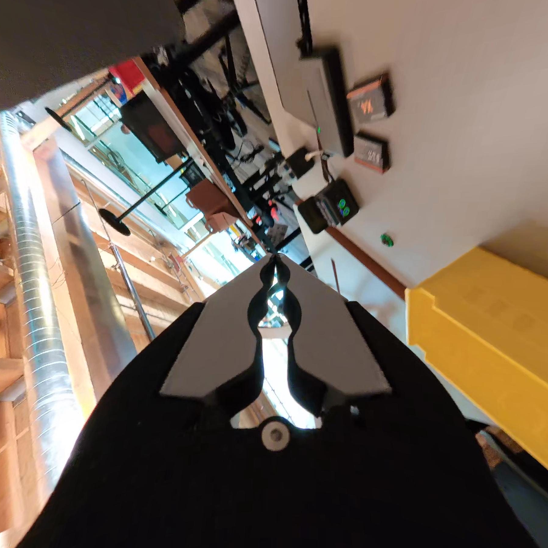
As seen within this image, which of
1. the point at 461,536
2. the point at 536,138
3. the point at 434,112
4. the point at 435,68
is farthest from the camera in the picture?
the point at 434,112

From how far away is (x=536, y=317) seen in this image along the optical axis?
232 mm

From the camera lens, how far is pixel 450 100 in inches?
8.64

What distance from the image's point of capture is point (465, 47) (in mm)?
187

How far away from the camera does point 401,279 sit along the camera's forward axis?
0.534 metres

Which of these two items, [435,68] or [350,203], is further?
[350,203]

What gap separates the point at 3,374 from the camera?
205.1 centimetres

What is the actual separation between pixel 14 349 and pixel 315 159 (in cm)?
361.2

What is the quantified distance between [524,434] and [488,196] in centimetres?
33.1

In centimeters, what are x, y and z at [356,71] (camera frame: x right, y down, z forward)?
(9.4, -22.9, 28.1)

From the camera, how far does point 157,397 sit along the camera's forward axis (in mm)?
62

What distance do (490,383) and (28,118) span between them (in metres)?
7.605

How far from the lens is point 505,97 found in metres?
0.186

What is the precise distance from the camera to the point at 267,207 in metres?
3.161

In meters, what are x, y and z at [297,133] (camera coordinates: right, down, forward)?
(0.047, -0.275, 0.486)

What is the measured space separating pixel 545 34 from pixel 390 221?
10.93 inches

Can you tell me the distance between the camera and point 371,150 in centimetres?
32.9

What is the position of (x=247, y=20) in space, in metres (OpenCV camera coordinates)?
(-0.040, -0.387, 0.384)

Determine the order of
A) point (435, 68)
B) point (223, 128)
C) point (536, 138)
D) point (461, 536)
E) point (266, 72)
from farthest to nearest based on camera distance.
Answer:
point (223, 128) → point (266, 72) → point (435, 68) → point (536, 138) → point (461, 536)

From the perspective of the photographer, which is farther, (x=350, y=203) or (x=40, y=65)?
(x=350, y=203)

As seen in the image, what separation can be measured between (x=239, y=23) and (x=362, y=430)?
7.277 ft

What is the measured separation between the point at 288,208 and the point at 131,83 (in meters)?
2.349

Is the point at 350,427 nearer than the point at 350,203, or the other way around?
the point at 350,427
